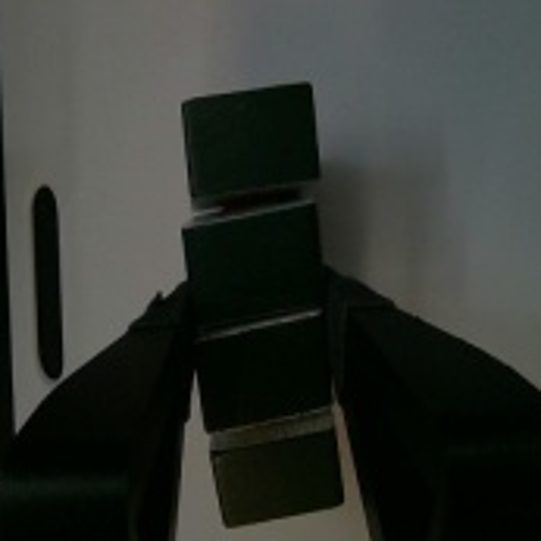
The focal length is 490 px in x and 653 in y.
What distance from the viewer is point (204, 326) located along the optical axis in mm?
128

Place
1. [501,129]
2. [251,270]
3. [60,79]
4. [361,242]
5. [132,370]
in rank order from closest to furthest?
[132,370] → [251,270] → [501,129] → [361,242] → [60,79]

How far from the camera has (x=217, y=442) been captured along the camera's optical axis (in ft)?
0.437

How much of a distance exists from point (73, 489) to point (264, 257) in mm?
69

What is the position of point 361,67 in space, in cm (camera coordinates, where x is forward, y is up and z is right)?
(18.6, 5.8, 3.4)

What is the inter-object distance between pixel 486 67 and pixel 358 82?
0.044 meters

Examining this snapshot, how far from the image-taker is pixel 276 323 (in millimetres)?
128

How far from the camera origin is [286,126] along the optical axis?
0.129m

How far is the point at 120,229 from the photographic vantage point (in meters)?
0.230

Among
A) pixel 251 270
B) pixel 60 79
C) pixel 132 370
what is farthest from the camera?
pixel 60 79

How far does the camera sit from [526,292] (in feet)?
0.556

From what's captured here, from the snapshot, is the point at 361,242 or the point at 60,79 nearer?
the point at 361,242

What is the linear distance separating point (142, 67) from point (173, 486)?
15.8cm

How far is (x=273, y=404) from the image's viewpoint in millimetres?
131

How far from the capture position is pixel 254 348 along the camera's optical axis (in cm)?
12.8

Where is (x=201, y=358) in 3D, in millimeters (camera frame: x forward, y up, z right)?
(127, -17, -18)

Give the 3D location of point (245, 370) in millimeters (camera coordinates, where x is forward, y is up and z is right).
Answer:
(129, -20, -7)

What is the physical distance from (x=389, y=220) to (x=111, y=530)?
140 millimetres

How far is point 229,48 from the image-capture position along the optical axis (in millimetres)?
206

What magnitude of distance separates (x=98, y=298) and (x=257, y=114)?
0.143m

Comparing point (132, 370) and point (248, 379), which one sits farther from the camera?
point (248, 379)

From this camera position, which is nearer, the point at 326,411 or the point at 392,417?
the point at 392,417

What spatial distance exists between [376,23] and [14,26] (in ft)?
0.630
